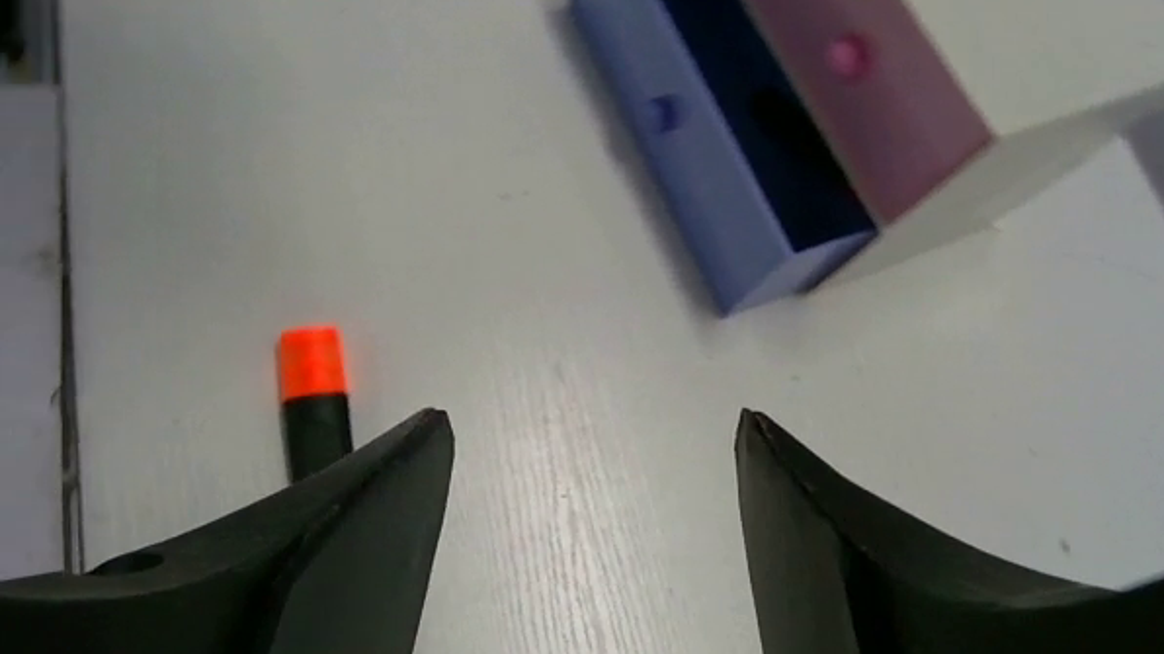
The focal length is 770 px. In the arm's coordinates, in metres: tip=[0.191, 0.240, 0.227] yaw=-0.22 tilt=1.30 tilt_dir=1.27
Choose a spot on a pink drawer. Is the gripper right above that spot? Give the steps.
Pink drawer: pixel (901, 123)
Spot straight below the gripper: (473, 564)
Error right in the picture ≈ 0.157 m
Error up in the picture ≈ 0.180 m
Picture right, in the arm's axes = (cos(yaw), sin(yaw)) = (cos(-0.22), sin(-0.22)) = (0.976, -0.218)
Picture up, in the arm's axes = (-sin(yaw), cos(yaw)) = (0.218, 0.976)
Move = error right × picture right + error up × picture up = 0.157 × (0.976, -0.218) + 0.180 × (0.218, 0.976) = (0.192, 0.141) m
Goal = tip + move = (0.191, 0.240) + (0.192, 0.141) = (0.383, 0.381) m
Distance to move = √(0.192² + 0.141²) = 0.238 m
Lined up (within 0.02 m)? 0.238 ≥ 0.02, so no
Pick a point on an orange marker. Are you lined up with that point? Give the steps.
Orange marker: pixel (309, 352)
Spot straight below the gripper: (473, 564)
Error right in the picture ≈ -0.082 m
Error up in the picture ≈ 0.085 m
Picture right, in the arm's axes = (cos(yaw), sin(yaw)) = (cos(-0.22), sin(-0.22)) = (0.976, -0.218)
Picture up, in the arm's axes = (-sin(yaw), cos(yaw)) = (0.218, 0.976)
Move = error right × picture right + error up × picture up = -0.082 × (0.976, -0.218) + 0.085 × (0.218, 0.976) = (-0.062, 0.101) m
Goal = tip + move = (0.191, 0.240) + (-0.062, 0.101) = (0.129, 0.341) m
Distance to move = √((-0.062)² + 0.101²) = 0.119 m
Lined up (within 0.02 m)? 0.119 ≥ 0.02, so no
